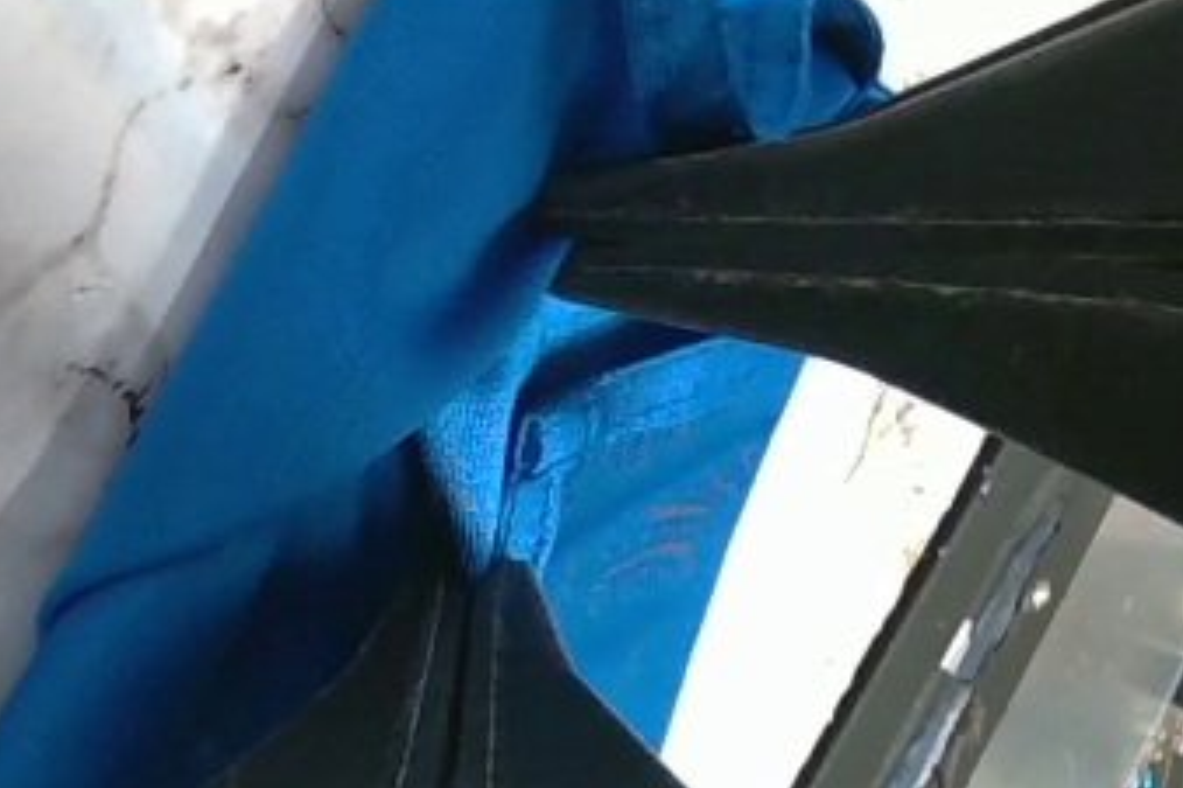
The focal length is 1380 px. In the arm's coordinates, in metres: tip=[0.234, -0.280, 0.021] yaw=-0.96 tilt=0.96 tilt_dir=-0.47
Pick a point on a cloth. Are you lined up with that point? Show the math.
Cloth: pixel (589, 12)
Going straight down, the gripper lands at: (426, 562)
Offset right in the picture ≈ 0.009 m
Offset up in the picture ≈ 0.061 m
Picture right, in the arm's axes = (cos(yaw), sin(yaw)) = (cos(-0.96), sin(-0.96)) = (0.574, -0.819)
Picture up, in the arm's axes = (-sin(yaw), cos(yaw)) = (0.819, 0.574)
Move = offset right × picture right + offset up × picture up = 0.009 × (0.574, -0.819) + 0.061 × (0.819, 0.574) = (0.055, 0.028) m
New position = tip + move = (0.234, -0.280) + (0.055, 0.028) = (0.289, -0.252) m
Distance to move = √(0.055² + 0.028²) = 0.062 m
Lined up (within 0.02 m)? 0.062 ≥ 0.02, so no
